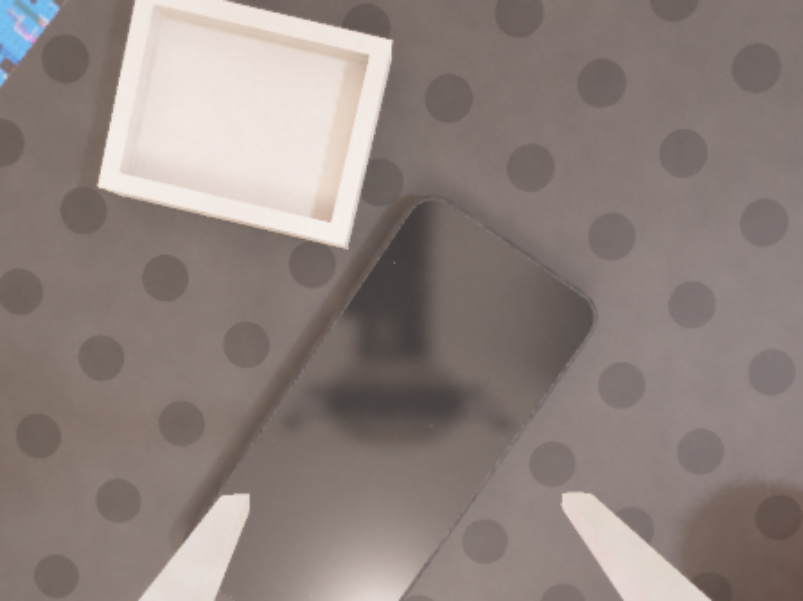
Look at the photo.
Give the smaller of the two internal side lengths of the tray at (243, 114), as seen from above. Roughly 52 millimeters.
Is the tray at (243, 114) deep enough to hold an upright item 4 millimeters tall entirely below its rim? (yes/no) Yes.
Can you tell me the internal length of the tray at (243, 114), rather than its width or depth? Roughly 67 millimeters.
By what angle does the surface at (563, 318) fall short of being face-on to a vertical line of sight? Roughly 0°.
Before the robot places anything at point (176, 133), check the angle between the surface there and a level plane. Roughly 0°.
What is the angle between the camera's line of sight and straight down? Roughly 3°.
